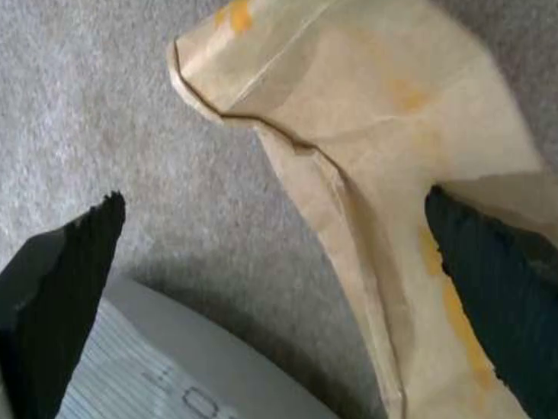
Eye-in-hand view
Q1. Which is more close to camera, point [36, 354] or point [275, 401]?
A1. point [36, 354]

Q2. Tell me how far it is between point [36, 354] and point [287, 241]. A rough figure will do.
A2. around 172 mm

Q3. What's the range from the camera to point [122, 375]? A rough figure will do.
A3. around 201 mm

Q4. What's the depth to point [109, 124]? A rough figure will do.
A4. around 278 mm

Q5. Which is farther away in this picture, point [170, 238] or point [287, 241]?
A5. point [170, 238]

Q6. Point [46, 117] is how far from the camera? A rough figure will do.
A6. around 312 mm

